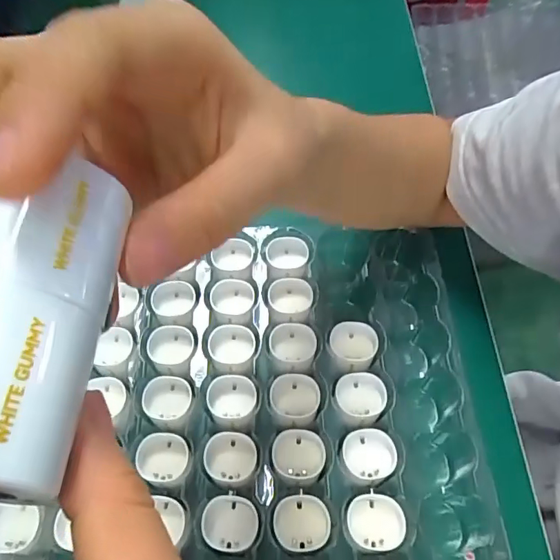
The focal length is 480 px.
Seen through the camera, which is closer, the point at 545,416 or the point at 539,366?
the point at 545,416

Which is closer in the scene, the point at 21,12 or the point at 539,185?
the point at 539,185

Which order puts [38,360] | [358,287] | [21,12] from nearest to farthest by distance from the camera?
1. [38,360]
2. [358,287]
3. [21,12]

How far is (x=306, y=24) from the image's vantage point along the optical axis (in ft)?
3.543

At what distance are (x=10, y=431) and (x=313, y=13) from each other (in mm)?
1136

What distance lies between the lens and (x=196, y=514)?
0.251m

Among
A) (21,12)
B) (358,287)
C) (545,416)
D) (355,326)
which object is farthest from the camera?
(21,12)

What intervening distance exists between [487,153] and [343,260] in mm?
128

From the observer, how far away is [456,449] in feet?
0.944

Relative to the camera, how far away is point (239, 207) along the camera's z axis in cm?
13.5

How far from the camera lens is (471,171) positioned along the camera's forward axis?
30.7 cm

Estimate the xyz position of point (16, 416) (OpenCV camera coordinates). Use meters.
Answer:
(-0.046, 0.024, 0.078)

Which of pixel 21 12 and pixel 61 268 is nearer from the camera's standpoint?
pixel 61 268

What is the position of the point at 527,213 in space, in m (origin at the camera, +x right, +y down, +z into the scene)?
(0.136, -0.036, 0.280)

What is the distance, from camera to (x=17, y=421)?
7.8 cm

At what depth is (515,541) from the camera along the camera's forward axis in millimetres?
298

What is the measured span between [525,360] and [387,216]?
3.057ft

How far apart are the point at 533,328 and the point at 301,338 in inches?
36.45

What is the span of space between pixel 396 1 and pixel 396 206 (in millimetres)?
988

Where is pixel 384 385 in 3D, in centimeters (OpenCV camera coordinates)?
(6.4, 6.6, 29.6)

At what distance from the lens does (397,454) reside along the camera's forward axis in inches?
10.76

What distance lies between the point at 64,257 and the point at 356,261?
1.011ft

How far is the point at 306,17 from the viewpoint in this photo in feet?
3.472
